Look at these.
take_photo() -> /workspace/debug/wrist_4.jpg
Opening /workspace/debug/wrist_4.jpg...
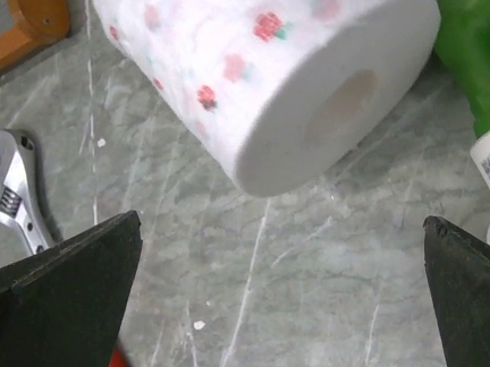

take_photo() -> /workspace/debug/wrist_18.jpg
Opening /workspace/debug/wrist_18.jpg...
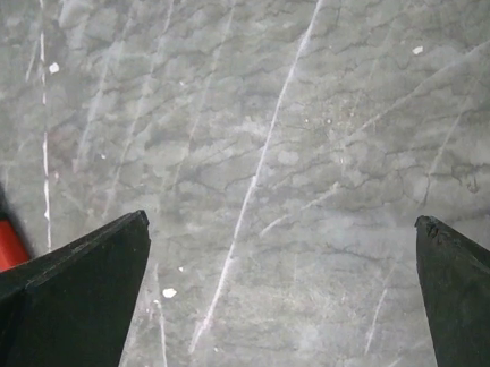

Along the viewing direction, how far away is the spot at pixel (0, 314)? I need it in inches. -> The camera is 3.3 in from the spot at pixel (0, 314).
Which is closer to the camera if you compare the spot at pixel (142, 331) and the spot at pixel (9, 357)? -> The closer one is the spot at pixel (9, 357).
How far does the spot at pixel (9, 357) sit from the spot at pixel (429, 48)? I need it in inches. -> That's roughly 7.0 in.
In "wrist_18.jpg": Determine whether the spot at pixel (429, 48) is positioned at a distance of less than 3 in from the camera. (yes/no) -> No
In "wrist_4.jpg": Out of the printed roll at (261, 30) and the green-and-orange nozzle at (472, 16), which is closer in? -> The printed roll is closer.
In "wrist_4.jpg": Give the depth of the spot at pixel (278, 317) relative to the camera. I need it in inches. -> Roughly 10.9 in.
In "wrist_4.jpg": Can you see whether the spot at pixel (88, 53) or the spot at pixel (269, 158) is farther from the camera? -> The spot at pixel (88, 53), it's more distant.
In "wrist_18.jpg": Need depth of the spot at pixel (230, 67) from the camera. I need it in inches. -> 9.3 in.
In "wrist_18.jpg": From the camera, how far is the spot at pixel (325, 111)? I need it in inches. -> Depth: 8.5 in.
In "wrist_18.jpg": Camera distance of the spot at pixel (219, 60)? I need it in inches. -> 9.4 in.
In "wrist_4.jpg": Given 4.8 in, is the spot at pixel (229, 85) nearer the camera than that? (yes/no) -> No
